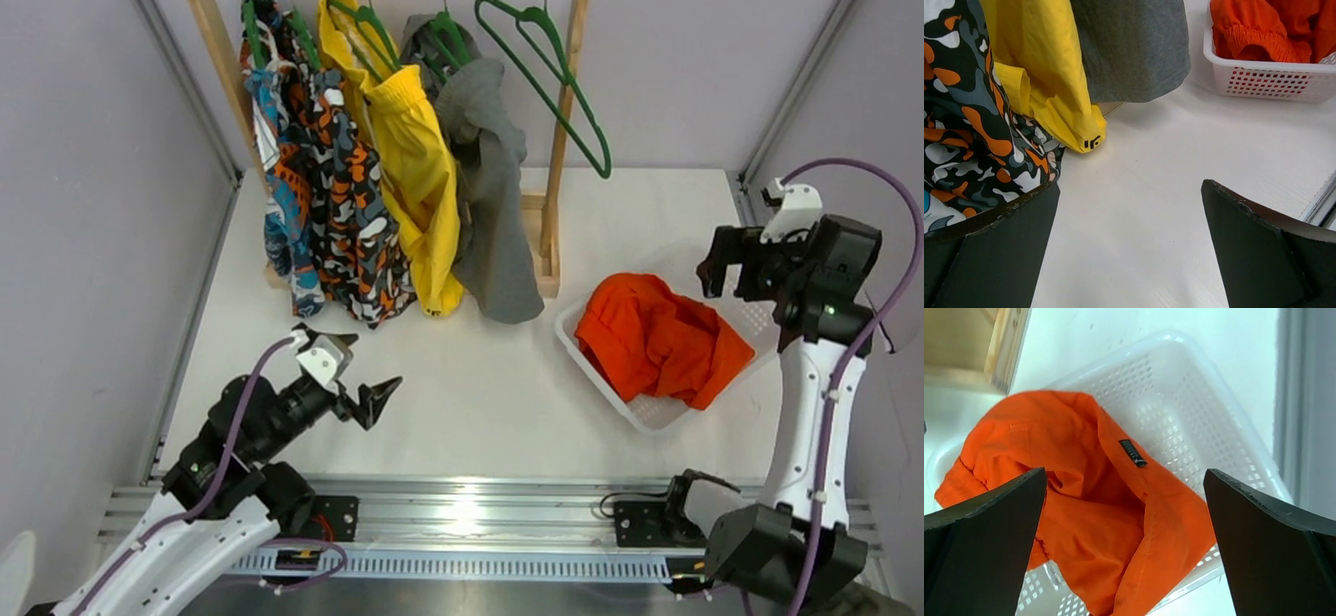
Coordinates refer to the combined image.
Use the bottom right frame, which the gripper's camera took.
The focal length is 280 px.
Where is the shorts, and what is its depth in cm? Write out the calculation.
Position in the image: (1086, 516)
Edge pixels: (978, 422), (1186, 575)
Span in pixels = sqrt((1186 - 978)**2 + (575 - 422)**2) = 258 px
Actual span ~ 26.6 cm
Distance = focal length * actual span / span in pixels = 280 * 26.6 / 258 = 28.9 cm
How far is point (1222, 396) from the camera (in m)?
0.33
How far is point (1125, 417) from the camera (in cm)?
43.6
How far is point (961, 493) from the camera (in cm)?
29.6
